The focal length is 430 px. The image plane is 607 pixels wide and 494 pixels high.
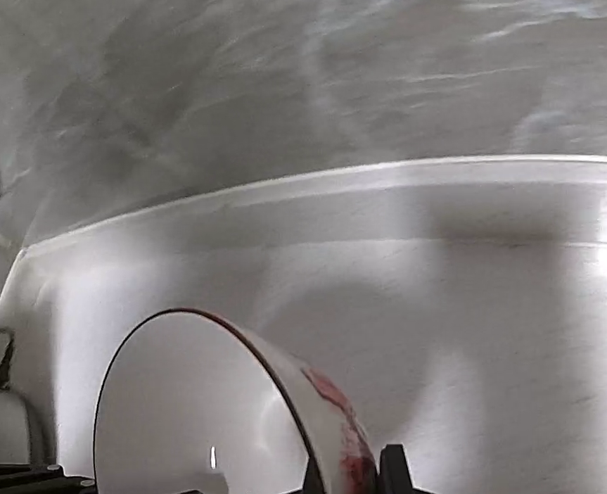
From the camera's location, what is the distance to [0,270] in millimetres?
546

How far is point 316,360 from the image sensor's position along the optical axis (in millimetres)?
256

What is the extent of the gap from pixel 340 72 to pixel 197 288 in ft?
0.738

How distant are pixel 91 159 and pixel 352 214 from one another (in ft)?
0.685

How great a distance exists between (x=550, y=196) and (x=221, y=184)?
210mm

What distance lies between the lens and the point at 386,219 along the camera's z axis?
10.25 inches

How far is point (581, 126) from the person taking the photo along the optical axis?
168mm

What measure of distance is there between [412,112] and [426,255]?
0.300 ft

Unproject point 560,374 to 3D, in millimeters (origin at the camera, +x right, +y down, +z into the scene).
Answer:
(126, 57, 176)

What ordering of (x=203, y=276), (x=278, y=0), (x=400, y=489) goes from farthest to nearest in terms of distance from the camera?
(x=203, y=276)
(x=278, y=0)
(x=400, y=489)

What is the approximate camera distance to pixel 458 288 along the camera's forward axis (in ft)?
0.762

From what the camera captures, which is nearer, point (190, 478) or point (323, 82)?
point (190, 478)

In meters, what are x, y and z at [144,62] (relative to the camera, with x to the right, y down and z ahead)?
(-0.087, -0.105, 0.211)

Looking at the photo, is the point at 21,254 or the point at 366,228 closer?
the point at 366,228

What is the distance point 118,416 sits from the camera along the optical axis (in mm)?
160

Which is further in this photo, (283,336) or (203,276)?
(203,276)

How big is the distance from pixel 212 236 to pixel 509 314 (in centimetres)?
22.9

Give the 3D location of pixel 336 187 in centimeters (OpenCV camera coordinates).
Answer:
(1.9, -3.5, 25.0)

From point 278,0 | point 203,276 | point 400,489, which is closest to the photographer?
point 400,489

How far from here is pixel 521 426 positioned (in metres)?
0.173

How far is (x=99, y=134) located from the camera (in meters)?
0.278

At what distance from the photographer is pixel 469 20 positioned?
0.486 feet

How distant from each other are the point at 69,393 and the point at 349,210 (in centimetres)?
35.6
